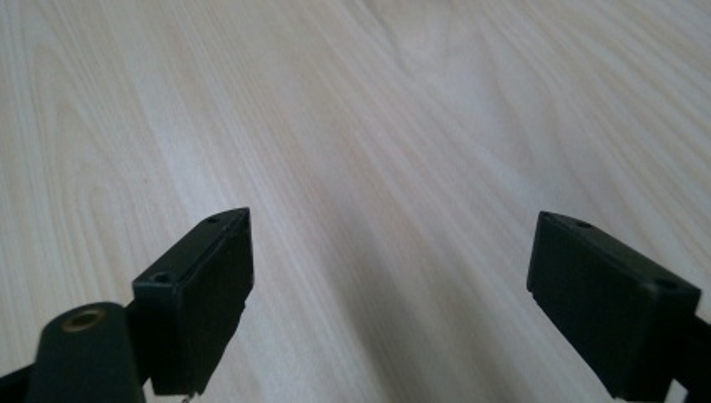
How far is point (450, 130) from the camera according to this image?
15.3cm

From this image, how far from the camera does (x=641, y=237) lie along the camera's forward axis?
133 millimetres

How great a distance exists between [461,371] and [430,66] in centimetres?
12.5

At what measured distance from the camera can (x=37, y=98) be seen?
184 millimetres

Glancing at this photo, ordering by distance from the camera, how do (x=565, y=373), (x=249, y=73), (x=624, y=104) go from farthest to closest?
(x=249, y=73) → (x=624, y=104) → (x=565, y=373)

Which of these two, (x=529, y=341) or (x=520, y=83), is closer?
(x=529, y=341)

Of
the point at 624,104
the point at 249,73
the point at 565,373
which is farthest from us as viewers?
the point at 249,73

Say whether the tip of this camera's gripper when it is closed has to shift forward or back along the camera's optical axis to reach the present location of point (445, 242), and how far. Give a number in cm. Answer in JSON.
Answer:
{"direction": "forward", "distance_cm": 3.0}

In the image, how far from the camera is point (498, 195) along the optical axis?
0.472 feet

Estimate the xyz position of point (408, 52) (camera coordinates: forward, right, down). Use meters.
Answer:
(0.165, 0.024, -0.067)

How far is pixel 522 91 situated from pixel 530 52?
0.064 feet

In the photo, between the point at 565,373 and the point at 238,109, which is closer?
the point at 565,373

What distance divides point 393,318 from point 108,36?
0.201 m

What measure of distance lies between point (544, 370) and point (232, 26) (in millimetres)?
202

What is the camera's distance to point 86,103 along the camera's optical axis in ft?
0.590

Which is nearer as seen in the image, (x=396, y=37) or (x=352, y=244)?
(x=352, y=244)

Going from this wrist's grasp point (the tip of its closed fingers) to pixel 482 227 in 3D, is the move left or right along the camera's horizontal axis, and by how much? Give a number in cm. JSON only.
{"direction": "right", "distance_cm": 4.1}

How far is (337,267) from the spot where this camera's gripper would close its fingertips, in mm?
41

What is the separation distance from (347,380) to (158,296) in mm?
94

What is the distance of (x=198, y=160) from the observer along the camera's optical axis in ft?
0.540

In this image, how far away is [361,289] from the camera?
142 mm

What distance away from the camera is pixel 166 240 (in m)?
0.156

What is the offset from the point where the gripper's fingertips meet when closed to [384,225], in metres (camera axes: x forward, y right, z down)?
(0.035, 0.003, 0.003)

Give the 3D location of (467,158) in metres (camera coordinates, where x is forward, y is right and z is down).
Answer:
(0.149, 0.046, -0.017)

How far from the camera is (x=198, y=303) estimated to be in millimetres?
68

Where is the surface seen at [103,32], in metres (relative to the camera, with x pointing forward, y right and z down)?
(0.190, -0.132, -0.088)

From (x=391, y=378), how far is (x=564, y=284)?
0.078m
